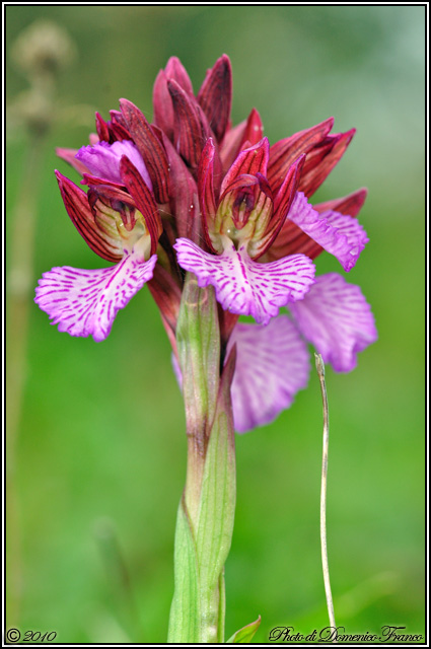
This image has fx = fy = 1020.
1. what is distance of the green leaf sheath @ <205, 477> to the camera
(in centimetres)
Depth: 12.5 centimetres.
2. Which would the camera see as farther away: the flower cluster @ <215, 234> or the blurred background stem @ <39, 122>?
The blurred background stem is further away.
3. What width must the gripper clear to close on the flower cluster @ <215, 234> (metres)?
My estimate is 0.044 metres.
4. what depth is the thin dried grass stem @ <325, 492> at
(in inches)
I'd say 4.9 inches.
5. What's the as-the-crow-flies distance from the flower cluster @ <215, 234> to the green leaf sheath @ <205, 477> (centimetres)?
Estimated: 3.0 centimetres.
